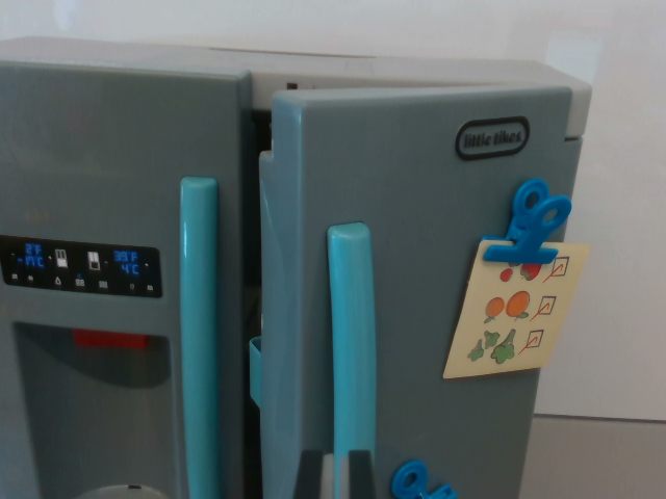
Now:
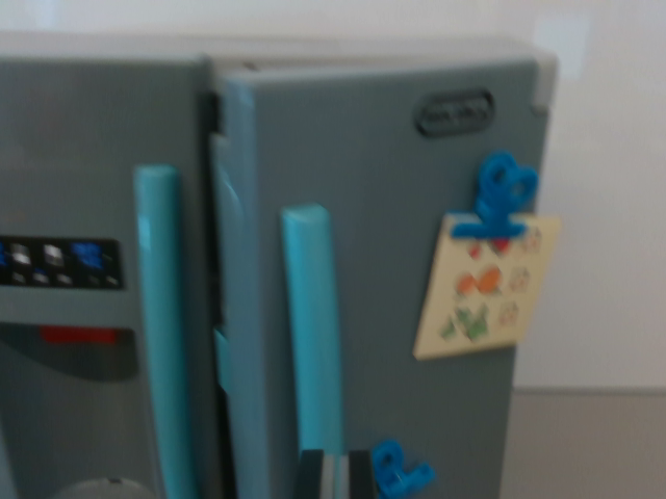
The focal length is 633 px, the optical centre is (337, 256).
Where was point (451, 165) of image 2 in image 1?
[487, 190]
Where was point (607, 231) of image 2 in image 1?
[625, 261]
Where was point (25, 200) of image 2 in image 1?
[71, 206]
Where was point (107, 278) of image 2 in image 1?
[146, 285]
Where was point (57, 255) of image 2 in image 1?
[97, 261]
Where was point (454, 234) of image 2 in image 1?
[488, 258]
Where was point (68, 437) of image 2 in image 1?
[92, 441]
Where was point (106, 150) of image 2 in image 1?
[153, 161]
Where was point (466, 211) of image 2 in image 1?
[501, 237]
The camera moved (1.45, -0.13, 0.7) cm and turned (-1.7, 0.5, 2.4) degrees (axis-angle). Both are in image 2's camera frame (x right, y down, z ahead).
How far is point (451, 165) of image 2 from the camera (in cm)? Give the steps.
Same point in image 1: (487, 190)
Lens distortion: small
Without the rotation = (487, 190) rotated by (1.7, -0.5, -2.4) degrees = (478, 165)
Parallax in x = 478 − 451 = 27 px
Pixels from centre = 478 − 337 = 141 px
Depth = (focal length × move right − pixels from centre × move ahead) ÷ parallax = (633 × 1.45 − 141 × 0.7) ÷ 27 = (917.85 − 98.7) ÷ 27 = 819.15 ÷ 27 = 30.3 cm
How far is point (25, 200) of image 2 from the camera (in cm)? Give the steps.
Same point in image 1: (71, 206)
Lens distortion: small
Without the rotation = (71, 206) rotated by (1.7, -0.5, -2.4) degrees = (62, 198)
Parallax in x = 62 − 25 = 37 px
Pixels from centre = 62 − 337 = -275 px
Depth = (focal length × move right − pixels from centre × move ahead) ÷ parallax = (633 × 1.45 − (-275) × 0.7) ÷ 37 = (917.85 − (-192.5)) ÷ 37 = 1110.35 ÷ 37 = 30.0 cm
